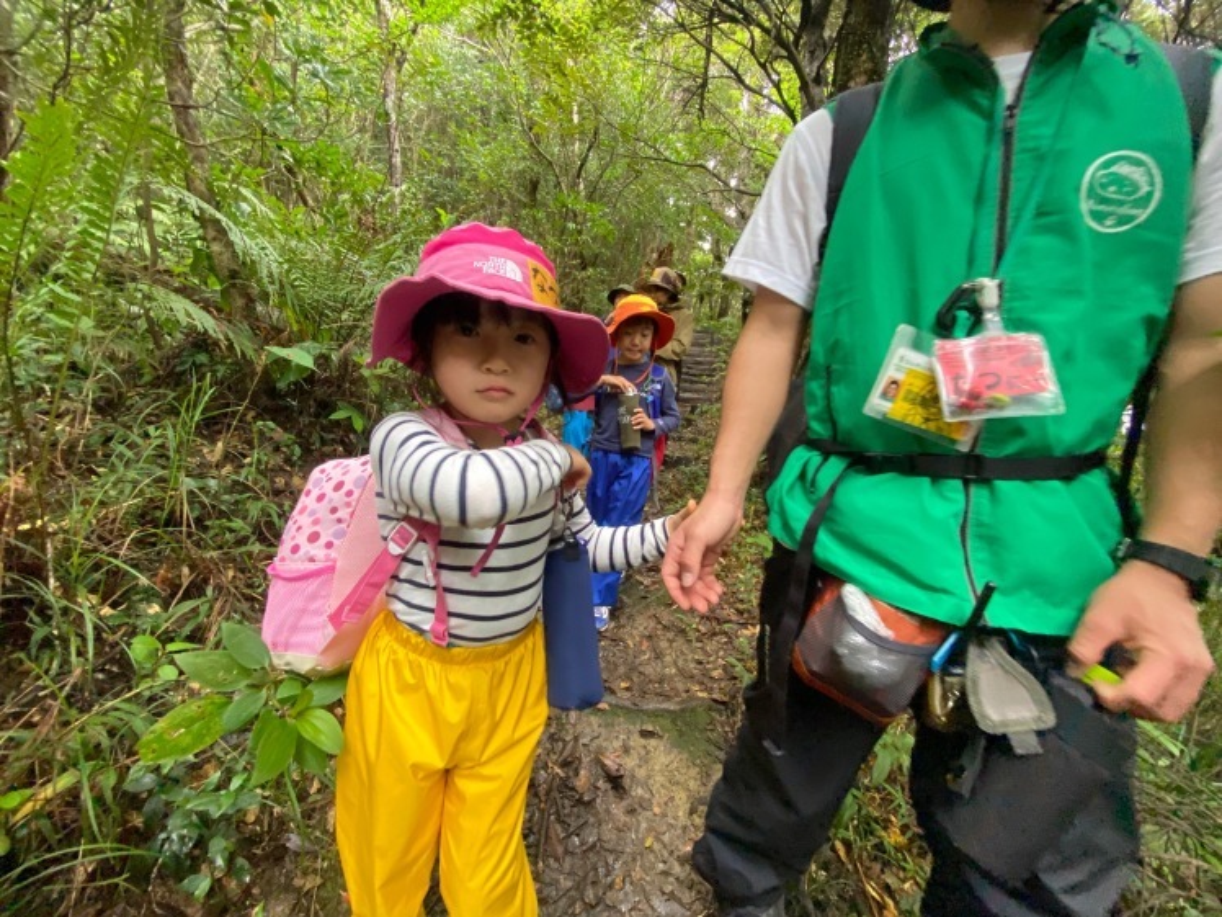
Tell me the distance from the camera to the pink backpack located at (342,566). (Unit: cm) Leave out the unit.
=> 77.1
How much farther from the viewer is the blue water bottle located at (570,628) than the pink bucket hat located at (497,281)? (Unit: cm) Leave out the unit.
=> 13.4
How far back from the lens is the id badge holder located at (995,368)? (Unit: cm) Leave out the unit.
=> 57.1
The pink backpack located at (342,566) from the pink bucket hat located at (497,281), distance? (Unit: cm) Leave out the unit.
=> 36.0
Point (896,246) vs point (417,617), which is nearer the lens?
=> point (896,246)
